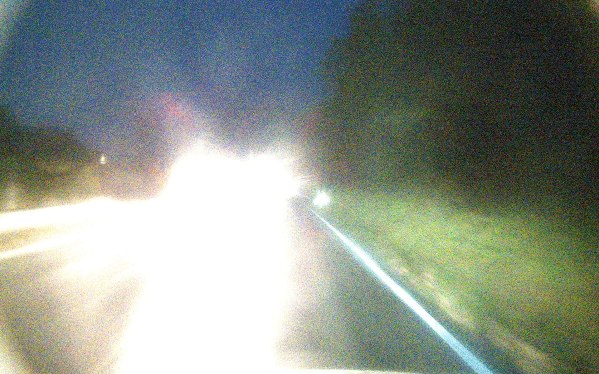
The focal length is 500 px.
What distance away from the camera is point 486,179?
13668 millimetres

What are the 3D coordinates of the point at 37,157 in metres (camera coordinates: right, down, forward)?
(-7.75, -0.74, 14.61)

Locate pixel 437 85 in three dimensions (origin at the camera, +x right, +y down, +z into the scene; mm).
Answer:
(5108, -3583, 19270)

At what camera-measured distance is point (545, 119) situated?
12743mm

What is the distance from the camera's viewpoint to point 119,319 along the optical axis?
18.7ft

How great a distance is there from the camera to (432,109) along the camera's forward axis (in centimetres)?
1946

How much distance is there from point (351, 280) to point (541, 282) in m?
2.78

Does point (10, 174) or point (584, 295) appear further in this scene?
point (10, 174)

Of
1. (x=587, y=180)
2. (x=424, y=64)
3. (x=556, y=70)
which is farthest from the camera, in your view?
(x=424, y=64)

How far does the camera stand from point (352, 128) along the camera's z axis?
51697mm

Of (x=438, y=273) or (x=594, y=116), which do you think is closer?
(x=438, y=273)

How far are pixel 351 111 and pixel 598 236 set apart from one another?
2250 centimetres

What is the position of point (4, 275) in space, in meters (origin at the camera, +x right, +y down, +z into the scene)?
(-4.89, 1.42, 8.21)

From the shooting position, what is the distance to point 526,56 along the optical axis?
12.4m

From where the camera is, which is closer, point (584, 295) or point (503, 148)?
point (584, 295)

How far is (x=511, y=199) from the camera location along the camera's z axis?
11.3 metres

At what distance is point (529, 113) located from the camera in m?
13.7

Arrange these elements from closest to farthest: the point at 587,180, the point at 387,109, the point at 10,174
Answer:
the point at 587,180, the point at 10,174, the point at 387,109

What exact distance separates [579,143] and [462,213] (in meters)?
3.13

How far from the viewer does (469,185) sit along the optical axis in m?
14.1

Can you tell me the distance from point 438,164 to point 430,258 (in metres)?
11.7

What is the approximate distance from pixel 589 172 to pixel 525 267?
3.05 meters

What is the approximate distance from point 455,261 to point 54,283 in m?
6.86
